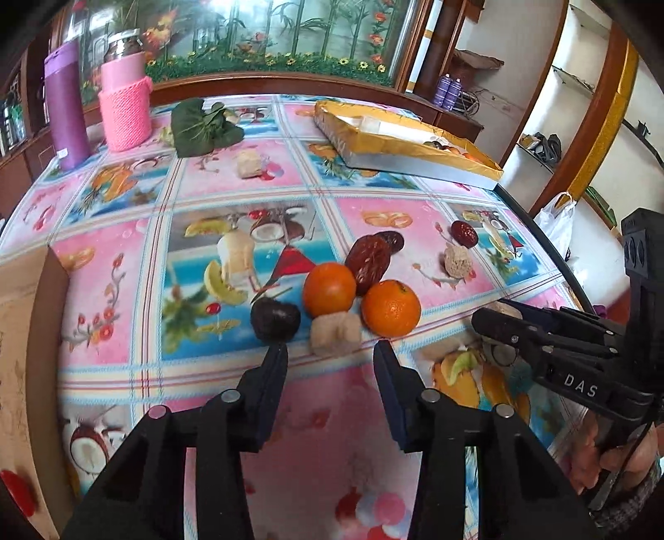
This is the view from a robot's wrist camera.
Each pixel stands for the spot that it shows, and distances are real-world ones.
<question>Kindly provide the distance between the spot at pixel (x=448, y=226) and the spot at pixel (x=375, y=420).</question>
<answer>It's about 0.212m.</answer>
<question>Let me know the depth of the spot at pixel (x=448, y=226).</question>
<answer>Its depth is about 0.250m.</answer>
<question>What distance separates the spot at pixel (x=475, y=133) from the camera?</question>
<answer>1.250m, roughly.</answer>
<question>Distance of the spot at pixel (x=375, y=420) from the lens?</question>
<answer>Roughly 0.120m from the viewpoint.</answer>
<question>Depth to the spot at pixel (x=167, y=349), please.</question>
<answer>Estimated at 0.119m.</answer>
